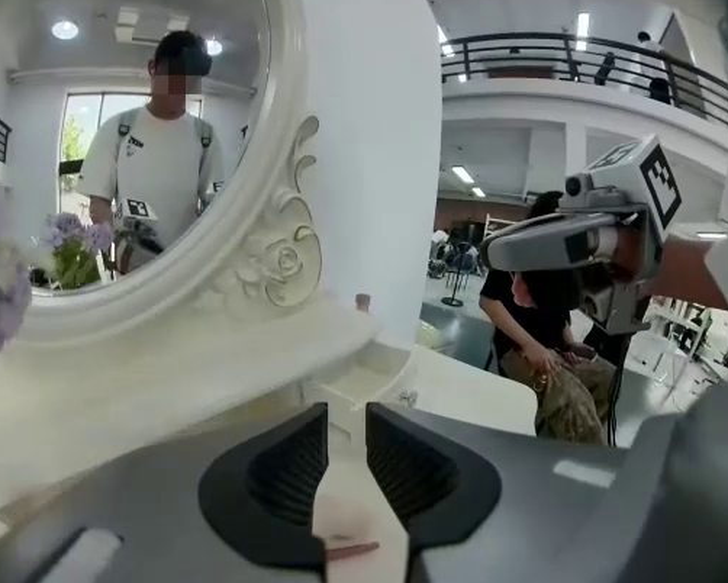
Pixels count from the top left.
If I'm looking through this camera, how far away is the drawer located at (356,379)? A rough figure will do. 13 in
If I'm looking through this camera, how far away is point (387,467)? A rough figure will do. 3 in
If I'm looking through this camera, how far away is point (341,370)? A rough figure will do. 13 in
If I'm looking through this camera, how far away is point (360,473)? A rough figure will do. 8 in
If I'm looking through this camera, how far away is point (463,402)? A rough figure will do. 13 in
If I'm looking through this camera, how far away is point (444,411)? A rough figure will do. 12 in
